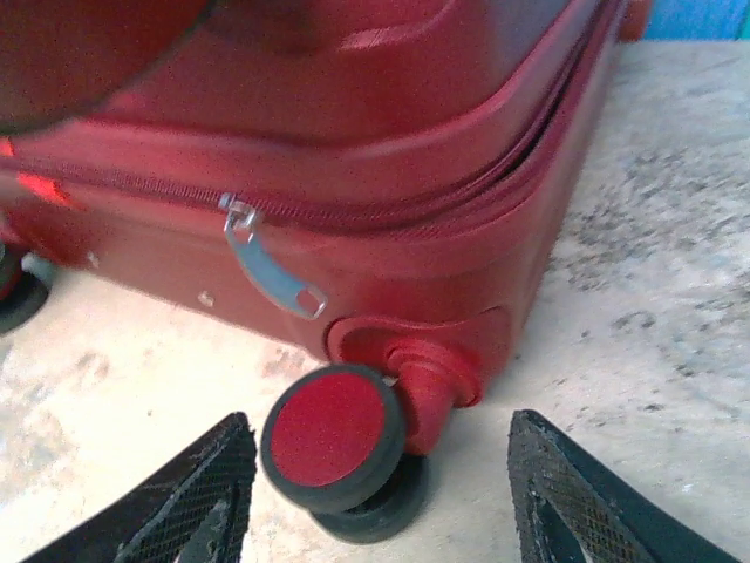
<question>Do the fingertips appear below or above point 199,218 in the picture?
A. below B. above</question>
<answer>A.</answer>
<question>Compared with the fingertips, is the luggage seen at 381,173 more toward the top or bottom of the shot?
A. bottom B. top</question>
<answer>B.</answer>
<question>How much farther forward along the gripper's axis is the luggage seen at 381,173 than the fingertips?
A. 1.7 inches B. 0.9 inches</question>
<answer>A.</answer>
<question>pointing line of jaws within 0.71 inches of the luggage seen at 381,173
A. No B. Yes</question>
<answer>A.</answer>
